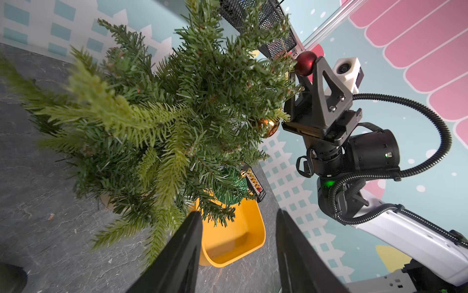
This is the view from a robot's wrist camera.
Q1. What's the distance to the small red ball at (306, 58) from the camera position? [centimetres]
A1. 20.4

Q2. Looking down from my wrist, is the small red ball at (306, 58) off to my left? Write 1 for yes and 0 for no.
A2. 0

Q3. Find the gripper-frame vertical offset from the pointing axis to the small red ball at (306, 58). [centimetres]
A3. 8.3 up

